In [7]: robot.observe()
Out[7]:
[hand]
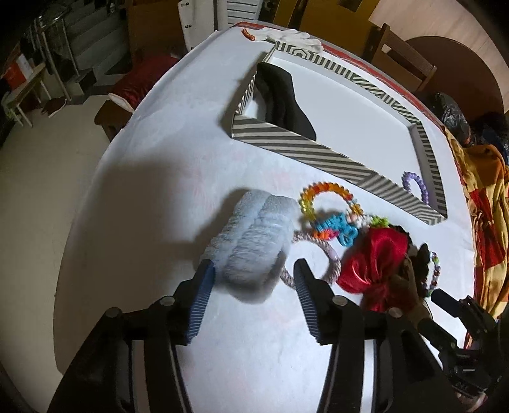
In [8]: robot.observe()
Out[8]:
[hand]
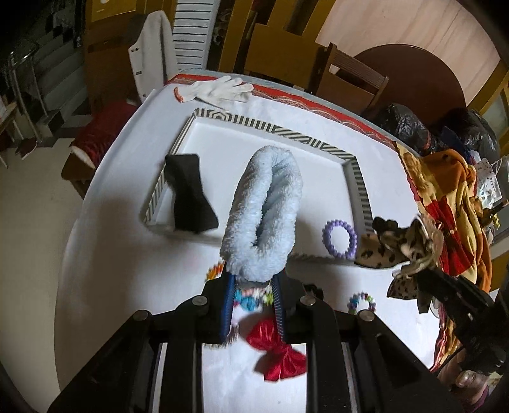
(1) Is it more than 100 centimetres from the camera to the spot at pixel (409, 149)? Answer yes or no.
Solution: No
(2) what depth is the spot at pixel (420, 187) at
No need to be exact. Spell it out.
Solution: Forty-seven centimetres
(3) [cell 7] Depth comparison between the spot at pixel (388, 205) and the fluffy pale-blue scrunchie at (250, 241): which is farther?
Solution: The spot at pixel (388, 205)
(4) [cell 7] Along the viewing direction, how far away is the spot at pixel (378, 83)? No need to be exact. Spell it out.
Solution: Thirty-four centimetres
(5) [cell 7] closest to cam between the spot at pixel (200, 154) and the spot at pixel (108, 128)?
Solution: The spot at pixel (200, 154)
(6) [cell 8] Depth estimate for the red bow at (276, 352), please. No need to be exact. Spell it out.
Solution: Eighteen centimetres
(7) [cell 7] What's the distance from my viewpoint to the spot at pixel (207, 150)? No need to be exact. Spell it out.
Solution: Eighteen centimetres
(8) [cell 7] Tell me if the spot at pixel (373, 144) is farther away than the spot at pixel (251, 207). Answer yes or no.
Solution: Yes
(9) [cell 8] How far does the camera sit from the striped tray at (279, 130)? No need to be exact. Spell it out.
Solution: Thirty-three centimetres
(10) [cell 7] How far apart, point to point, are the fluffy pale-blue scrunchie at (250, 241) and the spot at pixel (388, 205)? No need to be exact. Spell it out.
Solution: Nineteen centimetres
